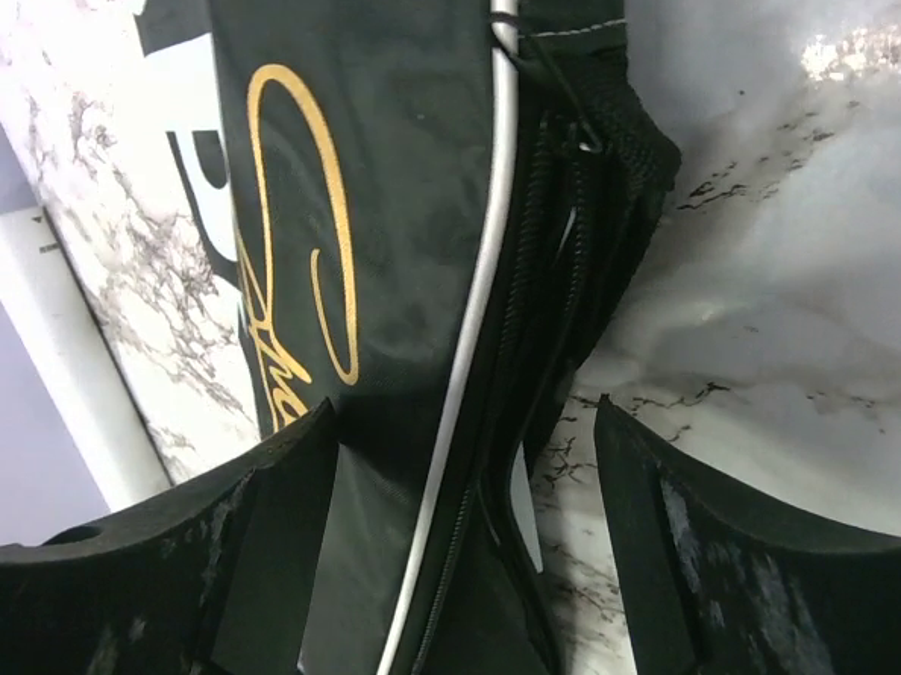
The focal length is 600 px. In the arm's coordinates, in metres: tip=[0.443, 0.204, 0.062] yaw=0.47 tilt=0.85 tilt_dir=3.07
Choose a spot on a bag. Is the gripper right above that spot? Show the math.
Bag: pixel (449, 178)
Spot straight below the gripper: (465, 420)
Error right in the picture ≈ 0.006 m, after correcting for the viewing angle (in raw pixels, the point is left of the landing spot)
Error up in the picture ≈ 0.061 m
Picture right, in the arm's axes = (cos(yaw), sin(yaw)) = (cos(0.47), sin(0.47)) = (0.892, 0.453)
Picture up, in the arm's axes = (-sin(yaw), cos(yaw)) = (-0.453, 0.892)
Move = error right × picture right + error up × picture up = 0.006 × (0.892, 0.453) + 0.061 × (-0.453, 0.892) = (-0.022, 0.057) m
Goal = tip + move = (0.443, 0.204) + (-0.022, 0.057) = (0.421, 0.261) m
Distance to move = √((-0.022)² + 0.057²) = 0.061 m
Lined up (within 0.02 m)? 0.061 ≥ 0.02, so no
